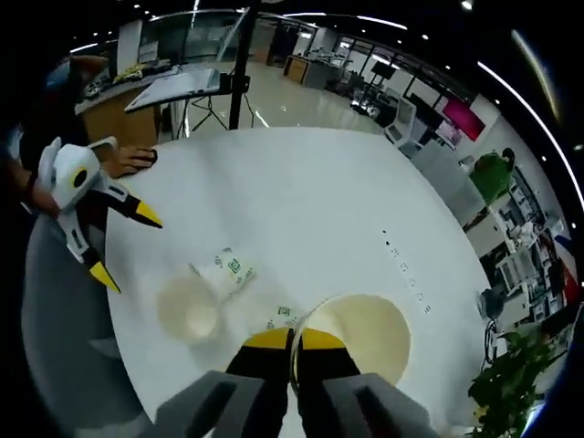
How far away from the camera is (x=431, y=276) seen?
1.391 ft

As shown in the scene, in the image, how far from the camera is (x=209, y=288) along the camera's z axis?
0.183m

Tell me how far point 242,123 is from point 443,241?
220.7cm

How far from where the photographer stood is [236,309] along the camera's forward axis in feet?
0.882

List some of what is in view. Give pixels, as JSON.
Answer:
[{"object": "held cup", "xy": [360, 334]}]

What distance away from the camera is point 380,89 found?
11.206 feet

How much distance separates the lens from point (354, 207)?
466 millimetres

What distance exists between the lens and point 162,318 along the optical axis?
153 mm

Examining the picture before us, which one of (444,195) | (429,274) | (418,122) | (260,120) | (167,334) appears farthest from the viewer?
(418,122)

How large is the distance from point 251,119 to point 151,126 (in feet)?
4.005

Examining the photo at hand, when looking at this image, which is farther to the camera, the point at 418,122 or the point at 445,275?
the point at 418,122

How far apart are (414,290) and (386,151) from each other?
2.176ft

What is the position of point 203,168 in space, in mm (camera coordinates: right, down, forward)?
(-213, -157, 404)

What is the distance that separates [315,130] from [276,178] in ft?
1.182

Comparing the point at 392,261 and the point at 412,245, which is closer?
the point at 392,261

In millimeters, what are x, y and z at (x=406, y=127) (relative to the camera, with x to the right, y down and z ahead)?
(1110, -1046, 1423)

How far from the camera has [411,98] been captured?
8.763ft

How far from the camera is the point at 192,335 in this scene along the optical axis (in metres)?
0.154
